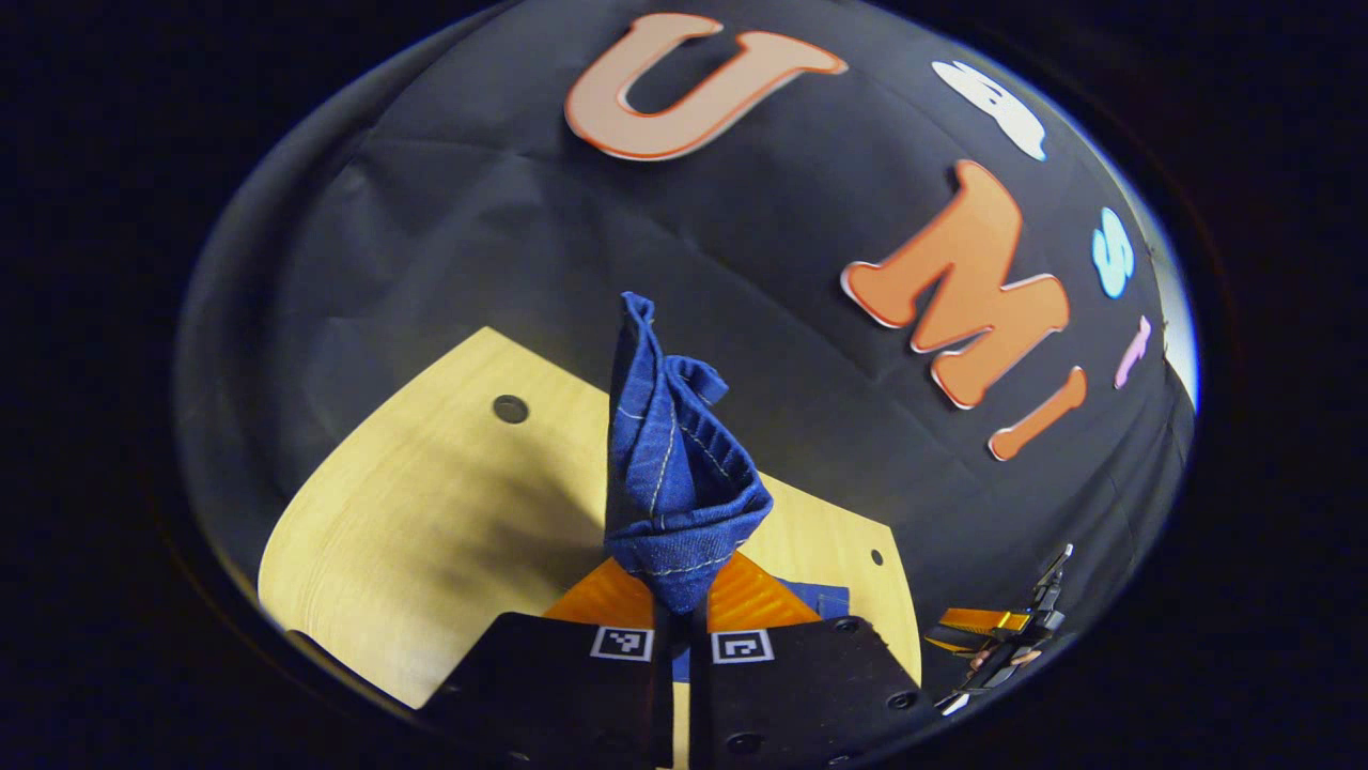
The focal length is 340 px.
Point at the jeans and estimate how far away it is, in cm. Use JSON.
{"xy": [673, 471], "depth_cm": 9.8}
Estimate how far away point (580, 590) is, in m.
0.093
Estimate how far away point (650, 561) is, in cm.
8.7
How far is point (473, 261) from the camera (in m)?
0.389
